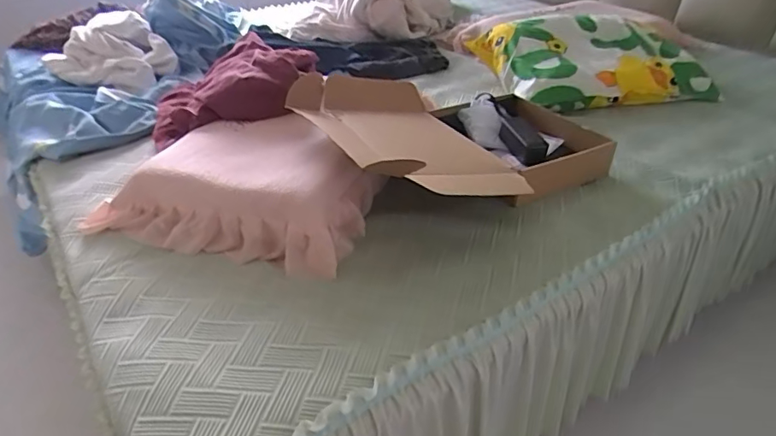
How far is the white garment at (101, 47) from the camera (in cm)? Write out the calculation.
Edge pixels: (41, 58), (178, 58)
Physical size ≈ 36.4 cm
Size in the image = 178 - 41 = 137 px
Focal length ≈ 510 px
Depth = focal length × physical size / size in the image = 510 × 36.4 / 137 = 135.5 cm
